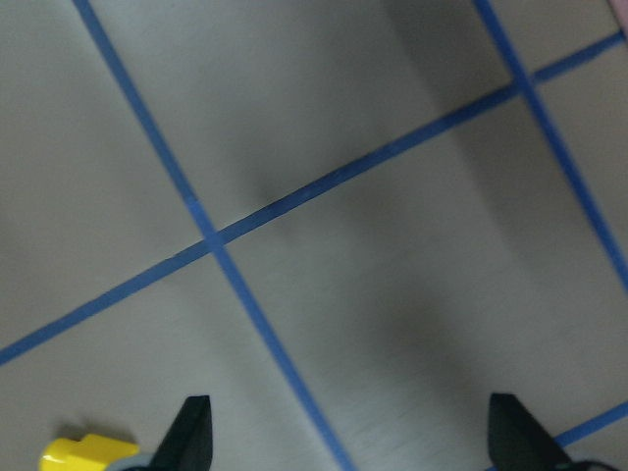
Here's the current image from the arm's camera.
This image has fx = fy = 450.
up or down in the picture so the gripper points at the yellow block
=> down
Need the left-right offset of the yellow block wrt the fingertips.
=> left 6.6 inches
The yellow block: still ahead of the fingertips after they advance 3 inches in the direction they face? True or false?
=> true
